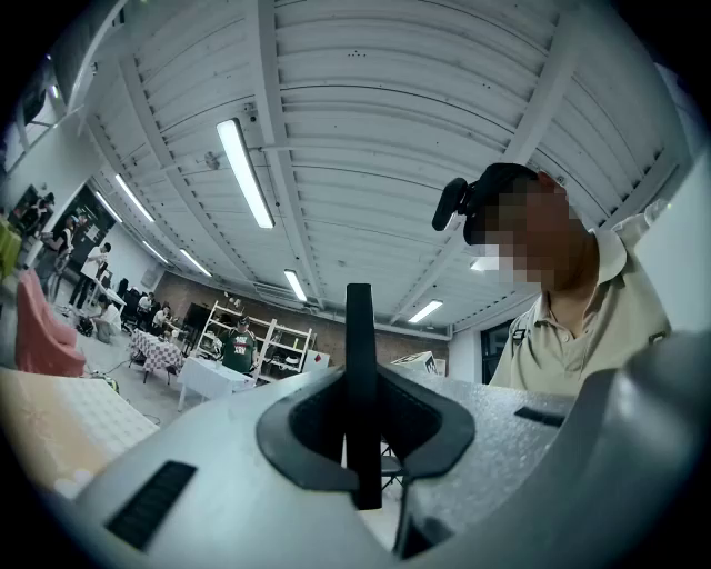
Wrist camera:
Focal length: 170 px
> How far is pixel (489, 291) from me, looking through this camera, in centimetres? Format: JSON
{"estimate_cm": 281.3}
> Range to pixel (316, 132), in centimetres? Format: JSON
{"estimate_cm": 120.4}
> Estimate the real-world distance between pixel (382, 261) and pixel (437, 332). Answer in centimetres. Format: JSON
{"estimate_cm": 333.1}
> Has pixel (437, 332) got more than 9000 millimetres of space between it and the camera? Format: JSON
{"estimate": false}
